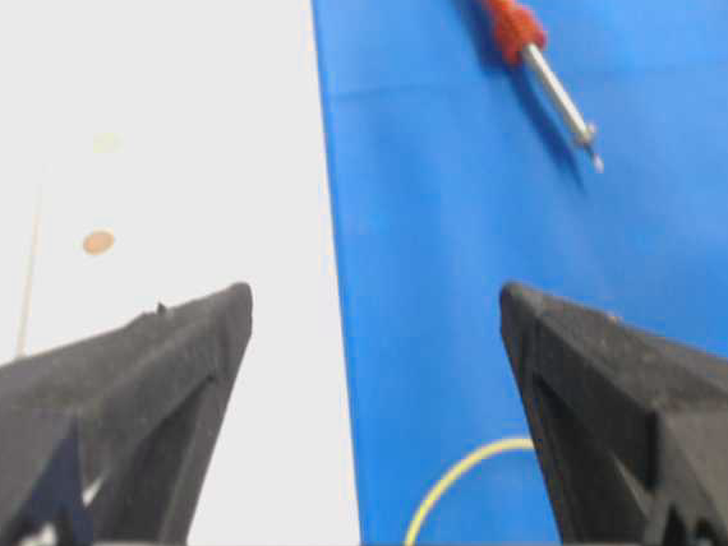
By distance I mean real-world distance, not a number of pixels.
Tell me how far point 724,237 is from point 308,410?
227 millimetres

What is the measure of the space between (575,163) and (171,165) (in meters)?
0.214

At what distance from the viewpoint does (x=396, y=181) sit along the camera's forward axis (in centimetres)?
43.1

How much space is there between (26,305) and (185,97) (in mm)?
148

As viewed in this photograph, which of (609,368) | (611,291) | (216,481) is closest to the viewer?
(609,368)

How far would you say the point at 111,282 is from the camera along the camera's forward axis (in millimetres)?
379

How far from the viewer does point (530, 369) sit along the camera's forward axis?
0.135 m

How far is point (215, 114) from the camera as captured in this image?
448mm

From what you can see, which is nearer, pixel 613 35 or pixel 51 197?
pixel 51 197

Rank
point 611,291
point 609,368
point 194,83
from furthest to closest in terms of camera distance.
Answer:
point 194,83
point 611,291
point 609,368

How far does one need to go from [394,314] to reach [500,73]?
0.157 metres

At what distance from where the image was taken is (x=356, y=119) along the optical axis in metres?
0.446

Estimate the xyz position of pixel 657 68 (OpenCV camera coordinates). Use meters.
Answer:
(0.165, -0.115, 0.455)

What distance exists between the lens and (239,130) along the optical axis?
44.5 cm

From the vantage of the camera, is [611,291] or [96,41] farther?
[96,41]

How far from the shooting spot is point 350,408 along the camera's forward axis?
1.234 feet

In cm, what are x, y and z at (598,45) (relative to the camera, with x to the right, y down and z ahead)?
(13.4, -13.0, 46.3)

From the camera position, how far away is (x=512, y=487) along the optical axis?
1.179 feet

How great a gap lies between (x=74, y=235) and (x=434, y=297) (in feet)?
0.584

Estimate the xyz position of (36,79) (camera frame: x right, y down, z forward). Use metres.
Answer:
(-0.183, -0.108, 0.453)

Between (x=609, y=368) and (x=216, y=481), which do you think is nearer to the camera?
(x=609, y=368)

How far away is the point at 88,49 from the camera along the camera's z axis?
1.523ft

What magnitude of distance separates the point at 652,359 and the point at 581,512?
0.108ft
